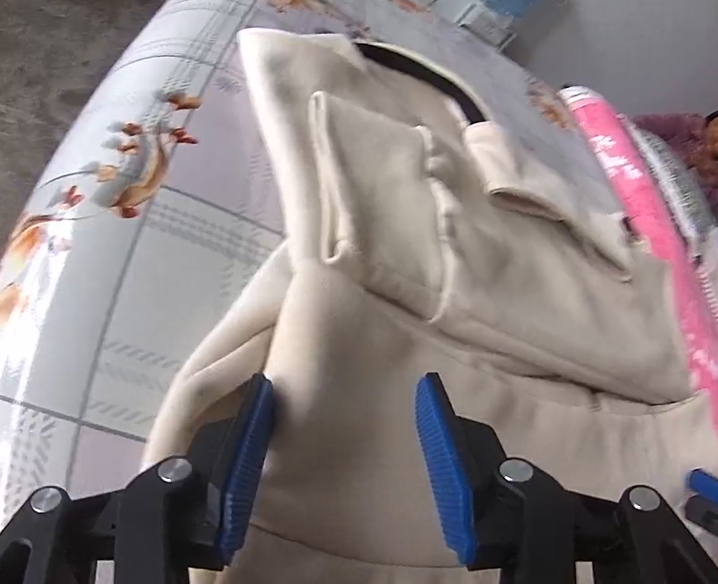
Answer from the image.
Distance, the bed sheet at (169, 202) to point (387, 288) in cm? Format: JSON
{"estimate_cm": 9.6}
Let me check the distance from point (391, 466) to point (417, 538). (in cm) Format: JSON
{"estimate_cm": 2.7}
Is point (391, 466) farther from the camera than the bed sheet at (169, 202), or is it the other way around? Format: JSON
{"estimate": "bed sheet at (169, 202)"}
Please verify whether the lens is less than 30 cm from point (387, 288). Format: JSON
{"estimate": true}
